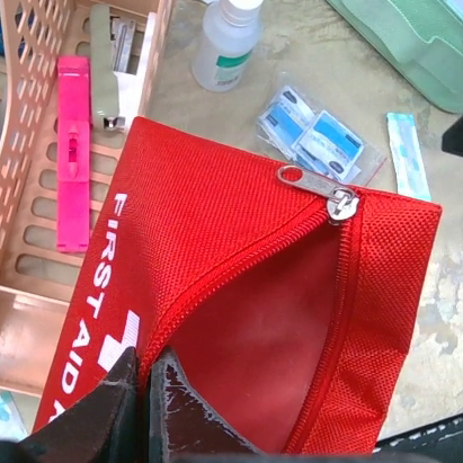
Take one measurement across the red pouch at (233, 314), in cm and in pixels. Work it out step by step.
Actual span ≈ 12.4 cm
Edge pixels: (82, 270), (401, 365)
Span in the image = √((401 - 82)² + (365 - 270)²) = 333 px
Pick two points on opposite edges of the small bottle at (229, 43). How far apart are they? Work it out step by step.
Actual span ≈ 3.9 cm
Edge pixels: (201, 36), (251, 49)
Span in the image = √((251 - 201)² + (49 - 36)²) = 52 px
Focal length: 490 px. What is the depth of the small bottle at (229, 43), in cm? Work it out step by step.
Distance = focal length × actual span / span in the image = 490 × 3.9 / 52 = 36.8 cm
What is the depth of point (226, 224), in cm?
15.0
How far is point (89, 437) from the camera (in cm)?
8.1
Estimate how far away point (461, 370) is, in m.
0.421
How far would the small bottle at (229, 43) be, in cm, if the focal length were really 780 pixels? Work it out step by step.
Distance = focal length × actual span / span in the image = 780 × 3.9 / 52 = 58.5 cm
